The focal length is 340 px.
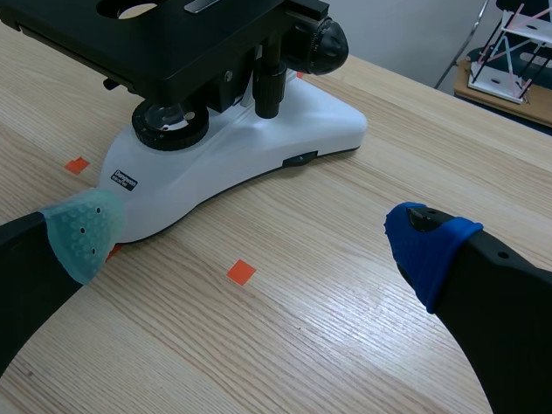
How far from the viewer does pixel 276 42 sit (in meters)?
0.253

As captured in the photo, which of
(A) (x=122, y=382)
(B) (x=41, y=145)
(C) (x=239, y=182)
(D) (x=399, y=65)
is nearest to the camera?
(A) (x=122, y=382)

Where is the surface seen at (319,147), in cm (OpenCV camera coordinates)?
(4.7, -6.5, 37.1)

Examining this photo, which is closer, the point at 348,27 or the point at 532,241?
the point at 532,241

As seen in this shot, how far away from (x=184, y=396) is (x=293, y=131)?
0.253 metres

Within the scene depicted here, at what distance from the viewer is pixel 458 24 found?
1.216 metres

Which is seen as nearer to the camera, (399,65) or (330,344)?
(330,344)

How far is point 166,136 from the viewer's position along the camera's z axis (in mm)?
280

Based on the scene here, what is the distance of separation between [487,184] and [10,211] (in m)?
0.511

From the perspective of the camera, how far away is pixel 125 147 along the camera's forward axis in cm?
29.7

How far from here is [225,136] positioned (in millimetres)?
312

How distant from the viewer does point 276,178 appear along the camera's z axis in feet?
1.234

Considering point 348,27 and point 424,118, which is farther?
point 348,27

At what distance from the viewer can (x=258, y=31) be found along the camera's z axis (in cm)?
21.1

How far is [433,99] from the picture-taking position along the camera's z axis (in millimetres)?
483

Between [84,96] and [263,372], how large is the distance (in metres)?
0.388

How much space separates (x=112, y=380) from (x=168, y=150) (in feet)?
0.597

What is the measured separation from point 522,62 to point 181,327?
127.4 cm

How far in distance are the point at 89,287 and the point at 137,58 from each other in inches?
8.14

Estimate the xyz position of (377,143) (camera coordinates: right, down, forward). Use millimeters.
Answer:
(126, -78, 421)

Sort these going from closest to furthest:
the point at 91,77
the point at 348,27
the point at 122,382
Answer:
the point at 122,382 → the point at 91,77 → the point at 348,27

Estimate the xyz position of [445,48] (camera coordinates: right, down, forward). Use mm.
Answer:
(657, -614, 1297)

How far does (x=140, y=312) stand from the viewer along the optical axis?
0.283 meters
